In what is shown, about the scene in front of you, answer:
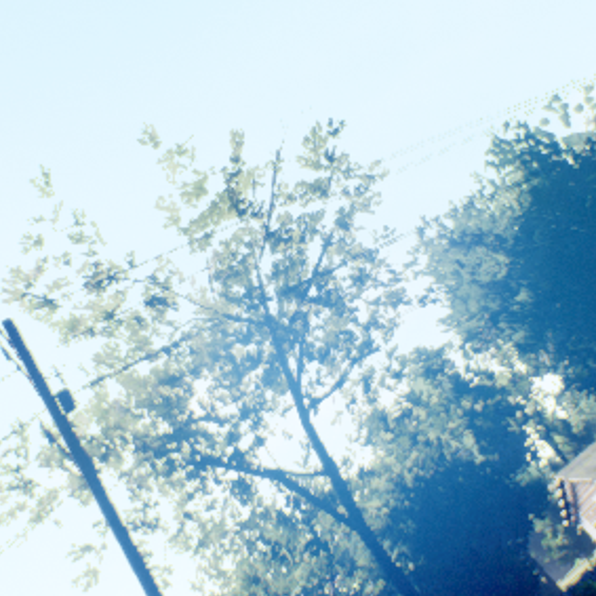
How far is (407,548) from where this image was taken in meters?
56.8

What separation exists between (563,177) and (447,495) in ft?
101

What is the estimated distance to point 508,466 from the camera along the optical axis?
260ft

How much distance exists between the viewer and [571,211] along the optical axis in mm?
61341

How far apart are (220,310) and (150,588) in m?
15.0

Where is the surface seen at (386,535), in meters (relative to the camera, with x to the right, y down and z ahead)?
(7.69, 20.79, 59.08)

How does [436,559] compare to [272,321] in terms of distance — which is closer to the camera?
[272,321]

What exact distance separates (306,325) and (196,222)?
538 cm

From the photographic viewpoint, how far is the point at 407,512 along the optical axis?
5816cm

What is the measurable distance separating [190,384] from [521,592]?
150ft

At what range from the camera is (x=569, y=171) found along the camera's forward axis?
202ft

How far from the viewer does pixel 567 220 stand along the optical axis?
62.1m

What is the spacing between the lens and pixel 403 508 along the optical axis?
59479mm

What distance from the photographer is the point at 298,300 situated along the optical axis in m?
26.4

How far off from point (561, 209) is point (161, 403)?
5047 cm

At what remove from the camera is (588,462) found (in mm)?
37795

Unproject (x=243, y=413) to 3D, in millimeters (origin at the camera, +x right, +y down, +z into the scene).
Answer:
(-2304, 4846, 28259)

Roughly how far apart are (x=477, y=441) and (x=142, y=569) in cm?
7299

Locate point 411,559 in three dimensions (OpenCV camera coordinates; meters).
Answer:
(9.38, 21.62, 56.02)

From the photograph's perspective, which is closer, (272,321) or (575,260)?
(272,321)
